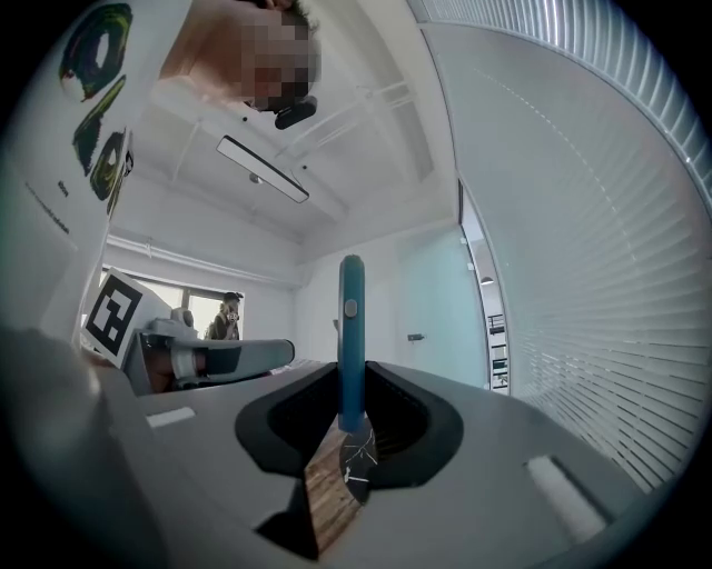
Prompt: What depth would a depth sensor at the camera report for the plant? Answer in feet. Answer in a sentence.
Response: I can't spot any plant.

